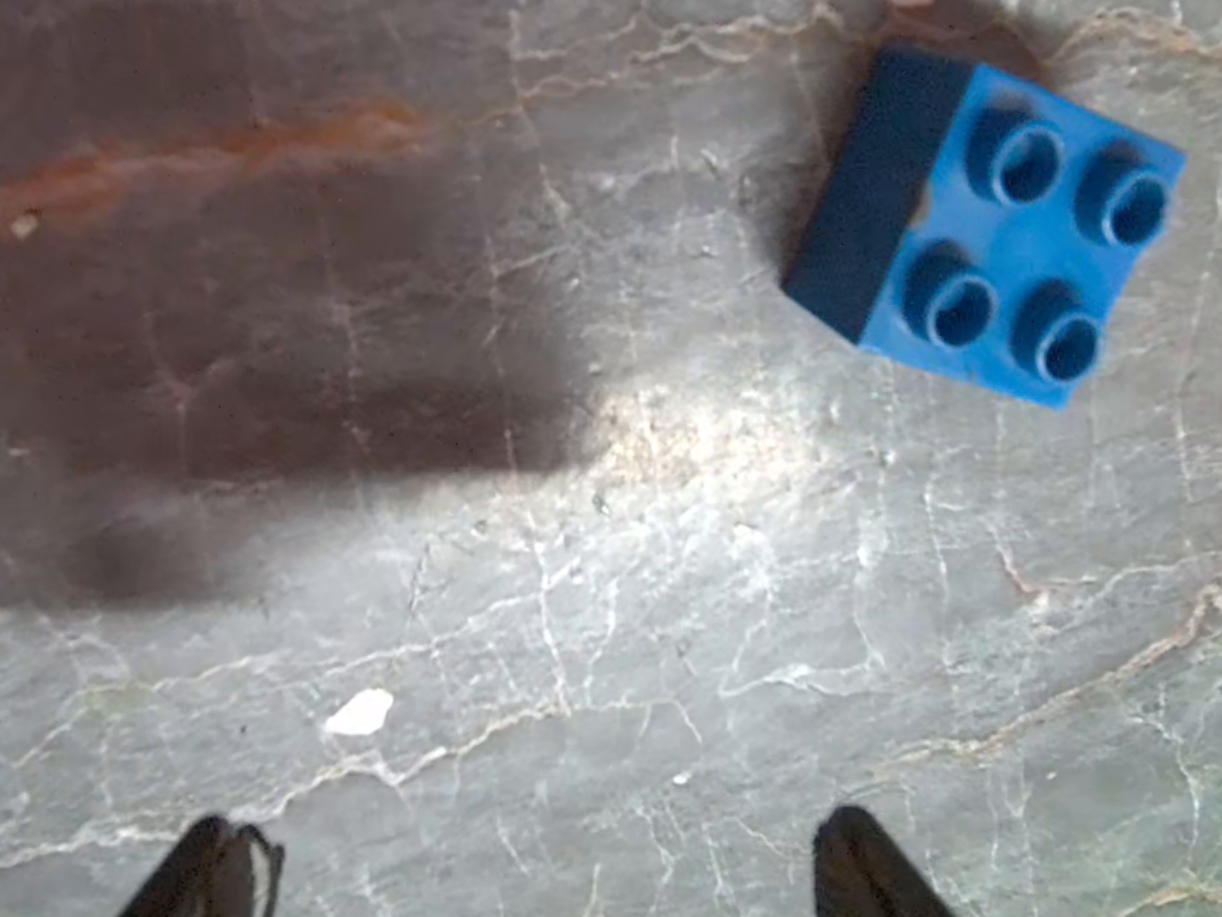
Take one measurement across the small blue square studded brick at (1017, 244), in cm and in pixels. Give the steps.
Physical size ≈ 3.6 cm
Edges: (833, 168), (1123, 289)
Size in the image = √((1123 − 833)² + (289 − 168)²) = 314 px
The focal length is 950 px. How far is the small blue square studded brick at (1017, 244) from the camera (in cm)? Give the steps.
Depth = focal length × physical size ÷ size in the image = 950 × 3.6 ÷ 314 = 10.9 cm
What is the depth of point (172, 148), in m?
0.104
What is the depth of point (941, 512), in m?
0.144
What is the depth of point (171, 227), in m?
0.106
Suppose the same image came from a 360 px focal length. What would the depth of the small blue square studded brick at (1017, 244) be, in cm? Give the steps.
Depth = focal length × physical size ÷ size in the image = 360 × 3.6 ÷ 314 = 4.1 cm
